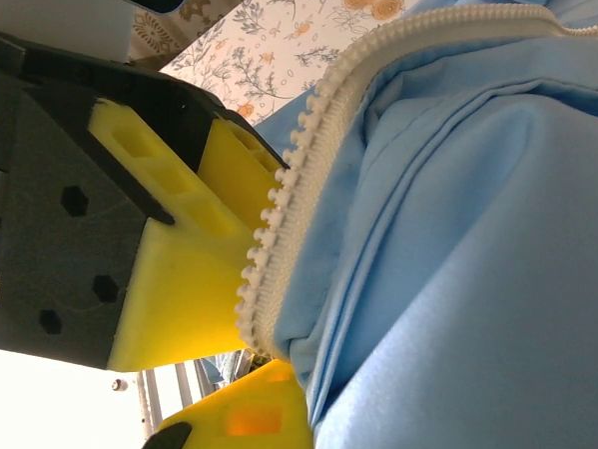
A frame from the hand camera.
Q: How far does the surface at x=158, y=278 lie from the point of view of this shot? In millimetres, please.
A: Depth: 71 mm.
Q: Need depth of the surface at x=20, y=84 from the camera. In millimetres, please.
A: Somewhere near 79 mm.
Q: Give me the range from the camera to the surface at x=233, y=299. In millimetres, please.
A: It's about 80 mm away.
Q: What's the distance to the surface at x=17, y=231 from the camera position? In millimetres, please.
A: Its depth is about 78 mm.
